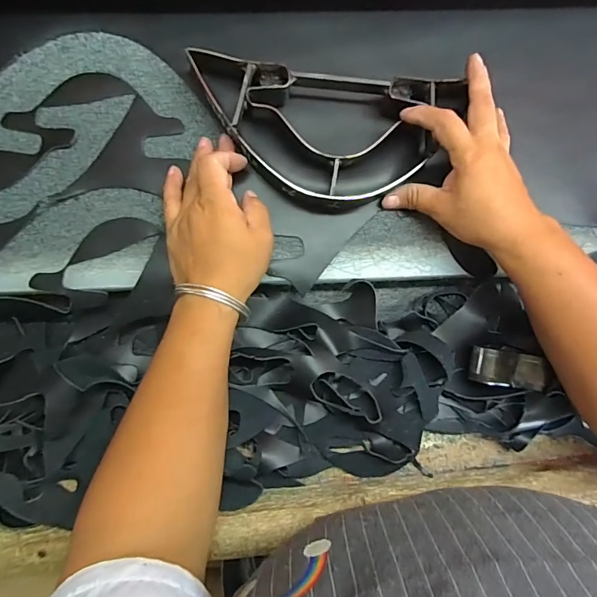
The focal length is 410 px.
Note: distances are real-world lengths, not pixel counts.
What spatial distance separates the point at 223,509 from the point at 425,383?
0.694 feet

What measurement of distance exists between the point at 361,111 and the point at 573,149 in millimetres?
214

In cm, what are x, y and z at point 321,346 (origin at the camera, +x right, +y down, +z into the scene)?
(2.1, 4.4, 37.9)

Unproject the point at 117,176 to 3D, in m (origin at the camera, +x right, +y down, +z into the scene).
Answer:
(-0.165, -0.112, 0.374)

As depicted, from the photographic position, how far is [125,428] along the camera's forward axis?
0.979ft

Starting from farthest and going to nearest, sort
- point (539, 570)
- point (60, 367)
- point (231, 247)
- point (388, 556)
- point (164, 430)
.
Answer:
point (60, 367) → point (231, 247) → point (164, 430) → point (388, 556) → point (539, 570)

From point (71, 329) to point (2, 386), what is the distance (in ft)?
0.26

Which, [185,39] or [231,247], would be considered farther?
[185,39]

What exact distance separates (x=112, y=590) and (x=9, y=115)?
39.2 cm

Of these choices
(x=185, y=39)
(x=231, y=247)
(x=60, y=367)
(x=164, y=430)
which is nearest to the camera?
(x=164, y=430)

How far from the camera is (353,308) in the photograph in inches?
16.23

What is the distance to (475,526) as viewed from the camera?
0.746ft

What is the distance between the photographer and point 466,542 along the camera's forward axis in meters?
0.22

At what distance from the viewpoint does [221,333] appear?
32.2 cm

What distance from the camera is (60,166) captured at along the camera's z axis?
0.37m

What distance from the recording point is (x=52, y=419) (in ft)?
1.12

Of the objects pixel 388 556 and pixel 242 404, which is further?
pixel 242 404

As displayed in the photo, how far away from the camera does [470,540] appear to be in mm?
218

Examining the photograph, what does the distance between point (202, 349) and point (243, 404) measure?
0.08 m

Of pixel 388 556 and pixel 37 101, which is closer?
pixel 388 556

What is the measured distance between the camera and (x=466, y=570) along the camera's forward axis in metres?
0.20

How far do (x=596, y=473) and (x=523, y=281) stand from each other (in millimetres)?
209

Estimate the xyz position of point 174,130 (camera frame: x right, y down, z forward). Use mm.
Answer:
(-115, -156, 381)
